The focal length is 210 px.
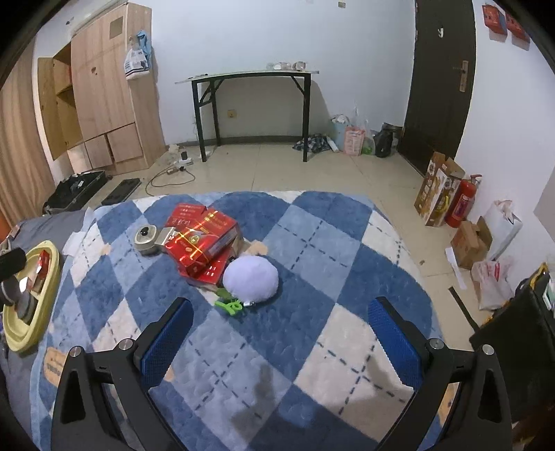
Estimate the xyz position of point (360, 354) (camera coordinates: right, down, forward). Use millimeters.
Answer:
(89, 133, 203)

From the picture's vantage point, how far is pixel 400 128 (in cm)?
173.9

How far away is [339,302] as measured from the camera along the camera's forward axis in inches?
9.94

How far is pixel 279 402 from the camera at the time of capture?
0.569 ft

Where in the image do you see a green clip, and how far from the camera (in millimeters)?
(231, 307), 234 millimeters

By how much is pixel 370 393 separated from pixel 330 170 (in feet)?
5.03

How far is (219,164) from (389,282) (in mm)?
1602

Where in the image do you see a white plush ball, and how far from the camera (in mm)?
(250, 277), 245 mm

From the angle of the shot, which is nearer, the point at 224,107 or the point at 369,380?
the point at 369,380

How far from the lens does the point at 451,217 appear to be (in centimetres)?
107.7

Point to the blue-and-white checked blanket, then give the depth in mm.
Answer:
(312, 243), 318 mm

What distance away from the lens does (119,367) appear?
0.156 feet

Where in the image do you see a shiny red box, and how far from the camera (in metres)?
(202, 239), 0.267 metres

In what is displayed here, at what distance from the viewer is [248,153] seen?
172.9 centimetres

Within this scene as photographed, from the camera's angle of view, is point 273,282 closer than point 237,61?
Yes

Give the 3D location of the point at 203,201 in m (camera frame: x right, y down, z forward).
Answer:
(-0.150, -0.068, 0.395)

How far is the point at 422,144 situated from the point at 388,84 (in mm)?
668

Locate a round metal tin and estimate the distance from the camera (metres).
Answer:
[148,239], 0.295 metres

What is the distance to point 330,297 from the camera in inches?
10.15

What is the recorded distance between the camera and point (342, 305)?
24.9cm

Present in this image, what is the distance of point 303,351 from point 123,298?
26.9 centimetres
